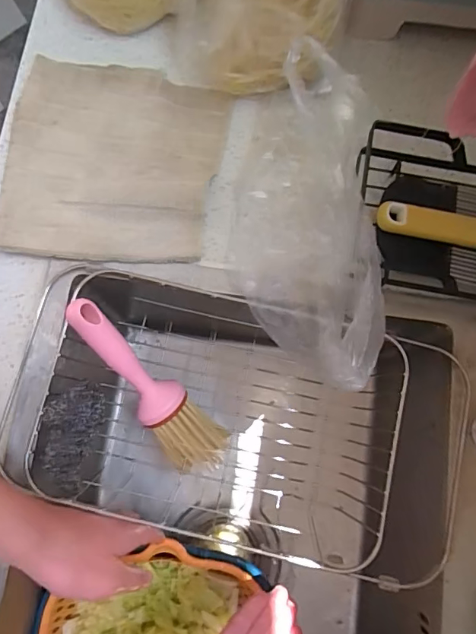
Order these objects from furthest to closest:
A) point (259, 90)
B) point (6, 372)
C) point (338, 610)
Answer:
point (338, 610) > point (259, 90) > point (6, 372)

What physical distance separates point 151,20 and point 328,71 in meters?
0.200

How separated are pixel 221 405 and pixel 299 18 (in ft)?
1.207

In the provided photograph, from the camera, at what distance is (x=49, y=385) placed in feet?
1.313

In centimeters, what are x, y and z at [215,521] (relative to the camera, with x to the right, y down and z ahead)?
(-2.8, 25.9, 58.3)

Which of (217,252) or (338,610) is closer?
(217,252)

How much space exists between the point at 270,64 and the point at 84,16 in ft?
0.701

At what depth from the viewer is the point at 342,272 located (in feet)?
1.277

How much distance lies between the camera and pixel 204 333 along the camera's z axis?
0.494m

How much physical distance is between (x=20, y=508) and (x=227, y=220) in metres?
0.291

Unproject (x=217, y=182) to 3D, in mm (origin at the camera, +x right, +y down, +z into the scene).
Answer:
(-20, -130, 445)

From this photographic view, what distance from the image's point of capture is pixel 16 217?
0.422 metres

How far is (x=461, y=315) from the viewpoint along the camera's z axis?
0.426 meters

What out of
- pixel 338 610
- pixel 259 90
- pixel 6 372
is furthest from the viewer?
pixel 338 610

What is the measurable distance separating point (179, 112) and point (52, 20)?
0.608 feet

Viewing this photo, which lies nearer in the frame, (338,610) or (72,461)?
(72,461)

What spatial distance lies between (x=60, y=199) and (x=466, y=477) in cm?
43.7

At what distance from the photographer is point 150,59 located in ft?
1.550

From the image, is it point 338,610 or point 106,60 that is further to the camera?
point 338,610

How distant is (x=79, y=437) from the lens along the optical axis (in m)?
0.436

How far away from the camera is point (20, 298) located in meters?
0.422

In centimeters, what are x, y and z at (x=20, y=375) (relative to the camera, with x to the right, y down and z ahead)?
(-19.3, 5.2, 41.1)

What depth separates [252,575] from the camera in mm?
465
